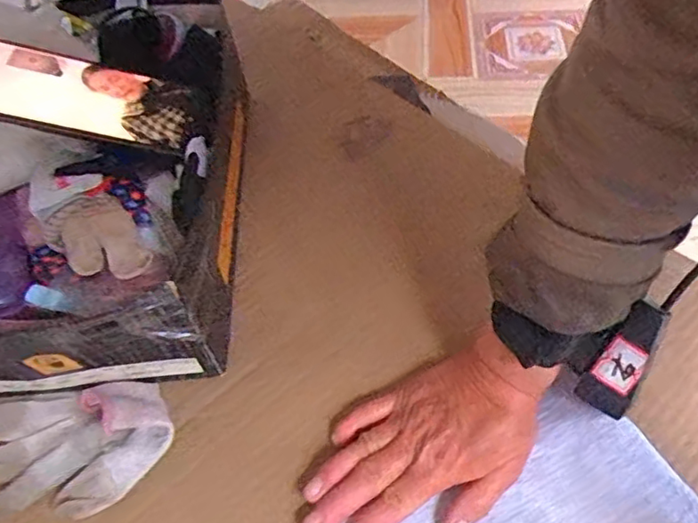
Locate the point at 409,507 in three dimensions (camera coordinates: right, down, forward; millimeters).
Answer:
(35, 144, 349)

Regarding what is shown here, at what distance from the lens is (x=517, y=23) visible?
152.6cm

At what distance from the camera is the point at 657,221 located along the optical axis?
288mm

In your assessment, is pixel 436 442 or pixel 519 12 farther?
pixel 519 12

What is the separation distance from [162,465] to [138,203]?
0.176m

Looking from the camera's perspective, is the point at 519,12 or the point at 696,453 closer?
the point at 696,453

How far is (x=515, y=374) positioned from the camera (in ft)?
1.182

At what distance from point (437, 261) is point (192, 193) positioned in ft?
0.638

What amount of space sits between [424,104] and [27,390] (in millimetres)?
425

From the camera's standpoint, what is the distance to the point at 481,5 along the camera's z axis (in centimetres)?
157.6

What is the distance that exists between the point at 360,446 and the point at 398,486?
3.4 centimetres

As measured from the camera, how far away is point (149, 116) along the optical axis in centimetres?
45.2

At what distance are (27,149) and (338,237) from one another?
0.234 m

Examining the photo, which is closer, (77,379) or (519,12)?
(77,379)

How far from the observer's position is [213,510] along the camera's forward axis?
374mm

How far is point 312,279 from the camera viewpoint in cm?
47.5

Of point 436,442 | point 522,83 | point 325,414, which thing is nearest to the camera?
point 436,442

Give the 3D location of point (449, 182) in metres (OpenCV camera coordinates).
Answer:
(0.091, -0.071, 0.539)

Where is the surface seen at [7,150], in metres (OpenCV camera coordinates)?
(-0.230, -0.075, 0.414)

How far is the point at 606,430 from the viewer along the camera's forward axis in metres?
0.369

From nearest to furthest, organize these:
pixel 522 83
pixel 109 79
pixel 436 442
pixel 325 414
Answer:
pixel 436 442 < pixel 325 414 < pixel 109 79 < pixel 522 83

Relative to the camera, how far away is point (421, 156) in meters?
0.558

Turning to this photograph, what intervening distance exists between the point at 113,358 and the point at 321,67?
1.239ft
